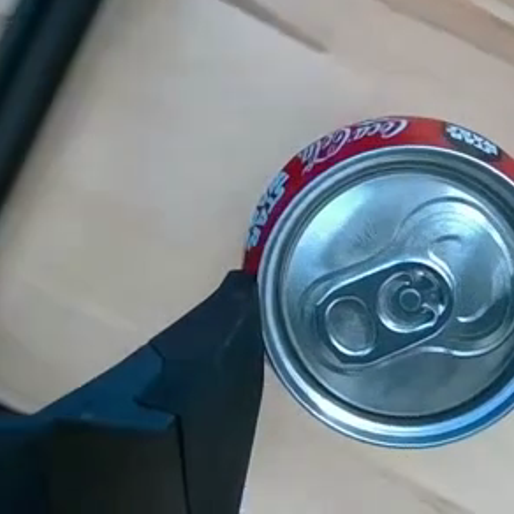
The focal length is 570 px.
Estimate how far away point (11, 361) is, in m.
0.220
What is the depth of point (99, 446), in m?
0.046
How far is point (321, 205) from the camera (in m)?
0.094
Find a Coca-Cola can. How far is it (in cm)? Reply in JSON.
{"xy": [402, 252], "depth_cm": 9.2}
